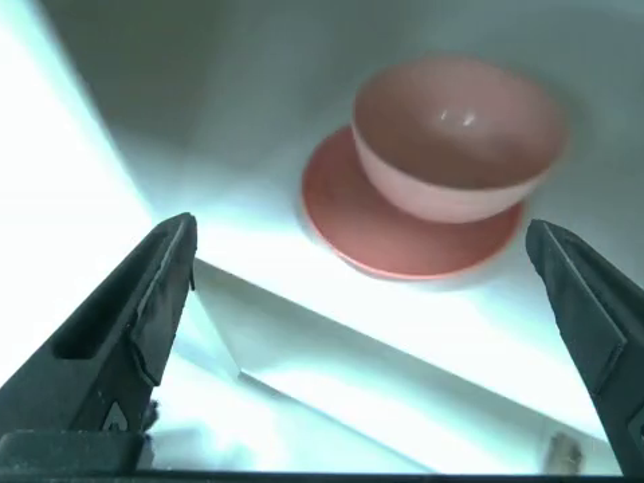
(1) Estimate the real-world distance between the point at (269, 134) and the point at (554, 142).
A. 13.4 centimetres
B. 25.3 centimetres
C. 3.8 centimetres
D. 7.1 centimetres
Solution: B. 25.3 centimetres
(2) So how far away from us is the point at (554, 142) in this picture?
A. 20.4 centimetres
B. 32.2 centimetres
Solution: B. 32.2 centimetres
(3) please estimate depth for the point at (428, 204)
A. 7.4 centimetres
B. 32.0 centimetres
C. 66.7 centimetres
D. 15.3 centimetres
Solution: B. 32.0 centimetres
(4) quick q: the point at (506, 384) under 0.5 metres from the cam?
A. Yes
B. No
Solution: A. Yes
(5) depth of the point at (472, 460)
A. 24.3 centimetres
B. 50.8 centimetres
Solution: B. 50.8 centimetres
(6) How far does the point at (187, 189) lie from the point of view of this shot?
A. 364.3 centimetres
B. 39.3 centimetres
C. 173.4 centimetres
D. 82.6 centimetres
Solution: B. 39.3 centimetres
